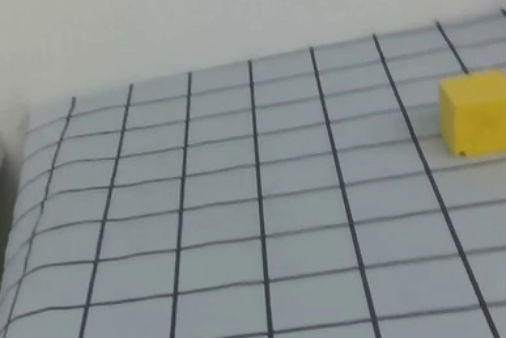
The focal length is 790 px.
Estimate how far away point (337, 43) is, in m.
0.622
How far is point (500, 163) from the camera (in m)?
0.446
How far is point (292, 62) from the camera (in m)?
0.612
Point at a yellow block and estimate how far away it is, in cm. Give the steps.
Position in the image: (477, 112)
Edges: (476, 72), (482, 155)
Span in pixels = √((482 − 476)² + (155 − 72)²) = 83 px
Physical span ≈ 4.8 cm
Distance from the camera = focal length × physical span / span in pixels = 790 × 4.8 / 83 = 45.7 cm
